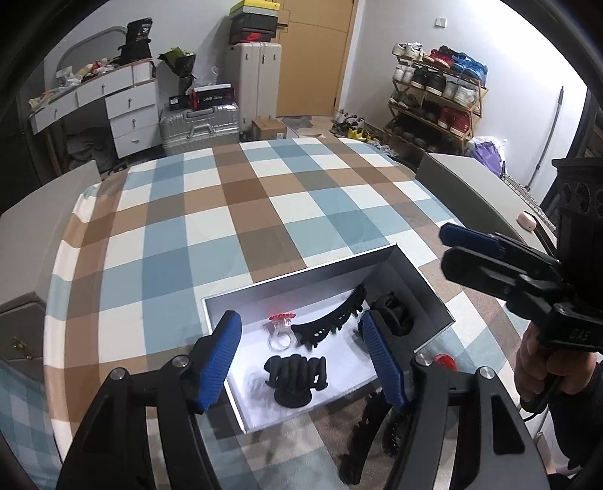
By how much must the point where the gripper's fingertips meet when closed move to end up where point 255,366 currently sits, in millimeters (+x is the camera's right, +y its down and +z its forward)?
(-40, 59, 51)

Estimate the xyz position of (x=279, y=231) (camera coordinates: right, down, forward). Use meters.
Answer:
(-0.029, -0.034, 0.295)

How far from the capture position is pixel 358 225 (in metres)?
0.321

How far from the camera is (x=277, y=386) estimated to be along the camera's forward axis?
14.0 centimetres

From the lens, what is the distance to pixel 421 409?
50mm

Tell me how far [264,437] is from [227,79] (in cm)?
193.5

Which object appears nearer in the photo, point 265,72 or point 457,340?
point 457,340

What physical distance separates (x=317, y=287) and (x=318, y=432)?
0.424 feet

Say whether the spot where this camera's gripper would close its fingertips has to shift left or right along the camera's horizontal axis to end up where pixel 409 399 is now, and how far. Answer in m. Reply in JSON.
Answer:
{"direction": "right", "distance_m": 0.036}

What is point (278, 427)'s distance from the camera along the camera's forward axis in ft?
0.494

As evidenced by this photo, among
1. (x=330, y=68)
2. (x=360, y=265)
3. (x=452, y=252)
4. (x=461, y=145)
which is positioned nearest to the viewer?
(x=452, y=252)

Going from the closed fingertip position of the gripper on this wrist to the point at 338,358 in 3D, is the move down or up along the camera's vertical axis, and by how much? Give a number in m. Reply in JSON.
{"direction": "down", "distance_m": 0.056}

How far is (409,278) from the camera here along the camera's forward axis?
20.4 centimetres

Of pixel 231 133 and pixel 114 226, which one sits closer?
pixel 114 226

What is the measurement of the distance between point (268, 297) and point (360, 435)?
14.2cm

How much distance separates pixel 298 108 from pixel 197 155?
1.999m

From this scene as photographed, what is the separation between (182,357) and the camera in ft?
0.239

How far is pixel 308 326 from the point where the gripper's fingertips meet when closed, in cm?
7.7

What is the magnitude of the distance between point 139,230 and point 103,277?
8.7cm

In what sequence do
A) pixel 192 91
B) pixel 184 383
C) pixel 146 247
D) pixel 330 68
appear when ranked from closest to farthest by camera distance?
pixel 184 383
pixel 146 247
pixel 192 91
pixel 330 68

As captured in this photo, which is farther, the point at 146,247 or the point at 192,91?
the point at 192,91

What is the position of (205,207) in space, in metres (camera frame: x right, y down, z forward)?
(-0.139, -0.073, 0.311)

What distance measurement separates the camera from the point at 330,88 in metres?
1.901

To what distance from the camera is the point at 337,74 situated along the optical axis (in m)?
1.789

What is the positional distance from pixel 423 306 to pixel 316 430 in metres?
0.146

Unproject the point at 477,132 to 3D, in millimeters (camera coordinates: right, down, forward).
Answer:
(1151, -824, 1021)

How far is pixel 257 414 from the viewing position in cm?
15.4
